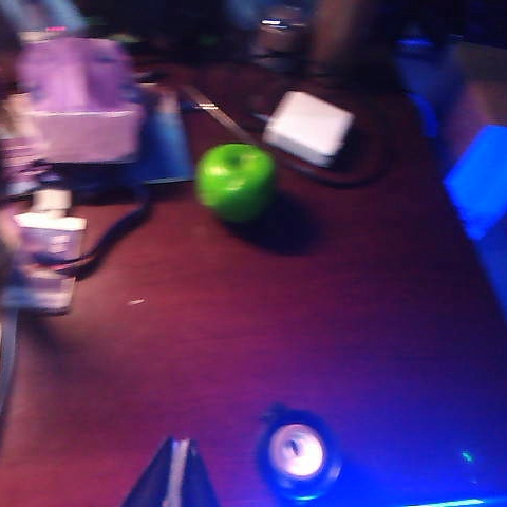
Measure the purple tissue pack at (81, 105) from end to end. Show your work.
Actual size: about 13.7 cm
Opposite edges: (81, 38), (81, 162)
Size in pixels = 162 - 38 = 124 px
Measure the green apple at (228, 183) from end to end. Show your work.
Actual size: about 7.9 cm
Opposite edges: (196, 183), (274, 183)
Size in pixels = 274 - 196 = 78 px
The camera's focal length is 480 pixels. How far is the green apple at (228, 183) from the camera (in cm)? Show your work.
Distance = focal length * actual size / size in pixels = 480 * 7.9 / 78 = 48.6 cm
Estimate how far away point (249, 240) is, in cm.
51.2
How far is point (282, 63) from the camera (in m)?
0.65
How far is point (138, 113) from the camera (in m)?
0.52
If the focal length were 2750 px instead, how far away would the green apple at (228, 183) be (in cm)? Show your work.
Distance = focal length * actual size / size in pixels = 2750 * 7.9 / 78 = 278.5 cm
